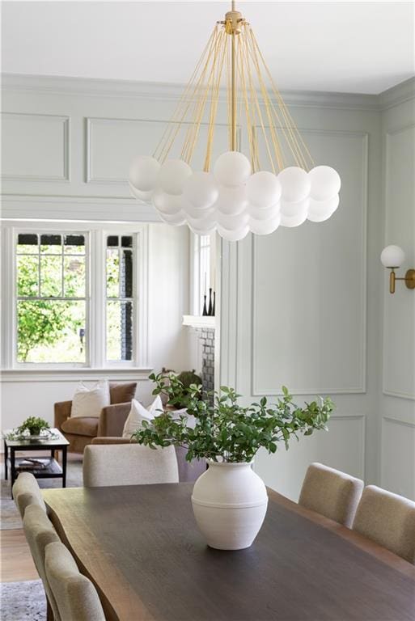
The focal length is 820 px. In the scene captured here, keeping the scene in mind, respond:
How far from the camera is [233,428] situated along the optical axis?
2574 millimetres

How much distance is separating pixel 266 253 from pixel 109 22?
6.55 feet

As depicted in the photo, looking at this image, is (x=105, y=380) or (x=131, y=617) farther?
(x=105, y=380)

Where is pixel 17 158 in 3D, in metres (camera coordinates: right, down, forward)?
(-1.19, -0.96, 5.12)

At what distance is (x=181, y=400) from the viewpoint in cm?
267

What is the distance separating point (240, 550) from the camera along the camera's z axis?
263 centimetres

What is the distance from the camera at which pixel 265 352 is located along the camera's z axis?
5480 millimetres

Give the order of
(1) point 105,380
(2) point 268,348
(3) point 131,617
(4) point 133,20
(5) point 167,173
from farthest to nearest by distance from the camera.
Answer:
1. (1) point 105,380
2. (2) point 268,348
3. (4) point 133,20
4. (5) point 167,173
5. (3) point 131,617

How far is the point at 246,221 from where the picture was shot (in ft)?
10.2

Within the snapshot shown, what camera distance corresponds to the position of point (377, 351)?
18.6ft

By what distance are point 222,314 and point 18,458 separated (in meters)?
3.09

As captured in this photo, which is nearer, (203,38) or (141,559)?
(141,559)

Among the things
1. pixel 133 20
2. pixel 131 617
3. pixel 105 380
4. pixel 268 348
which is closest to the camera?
pixel 131 617

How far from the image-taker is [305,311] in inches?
219

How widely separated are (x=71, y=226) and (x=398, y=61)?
551 cm

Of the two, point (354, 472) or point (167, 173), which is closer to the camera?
point (167, 173)

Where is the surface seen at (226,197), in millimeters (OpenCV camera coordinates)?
(65, -395, 2861)

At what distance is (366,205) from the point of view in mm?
5656

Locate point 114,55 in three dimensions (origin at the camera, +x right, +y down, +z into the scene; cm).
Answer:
(-53, -144, 462)

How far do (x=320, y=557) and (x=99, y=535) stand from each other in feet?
2.50

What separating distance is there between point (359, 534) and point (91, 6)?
2.65 m

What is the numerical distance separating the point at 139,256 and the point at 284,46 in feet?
18.0

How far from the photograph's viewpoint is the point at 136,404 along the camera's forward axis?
614 centimetres
